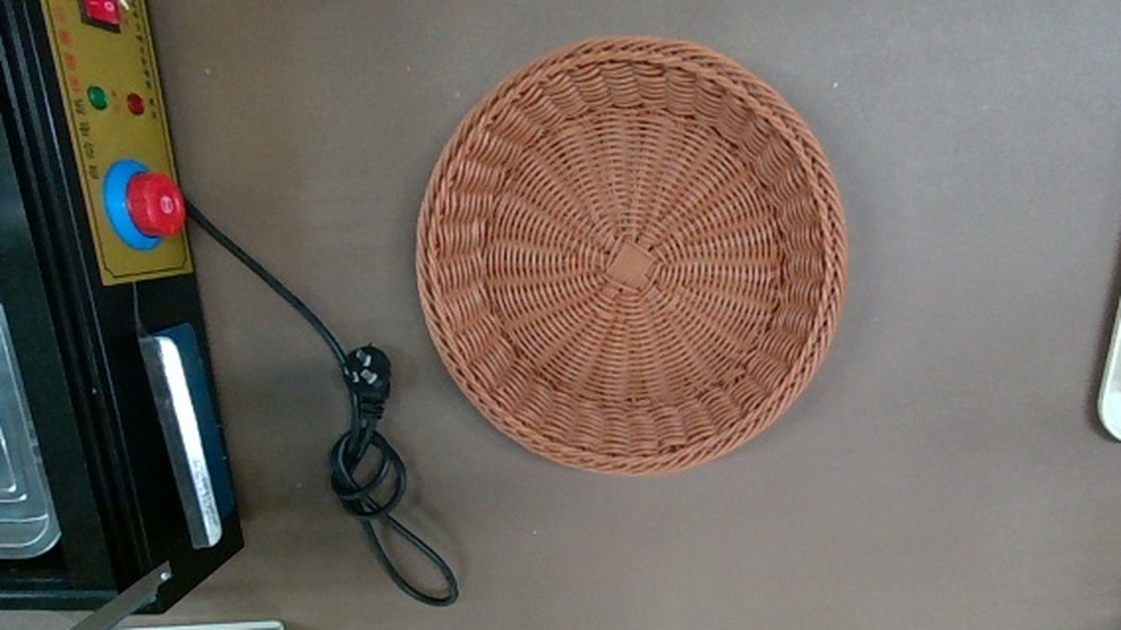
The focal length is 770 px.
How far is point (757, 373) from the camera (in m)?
0.56
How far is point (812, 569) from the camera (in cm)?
63.7
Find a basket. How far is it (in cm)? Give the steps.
Position in the image: (633, 231)
Endpoints: (632, 38), (632, 473)
Size in the image = 473 - 38 = 435 px
True size ≈ 28.9 cm
Depth = focal length * true size / size in the image = 770 * 28.9 / 435 = 51.2 cm
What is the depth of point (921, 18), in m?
0.52
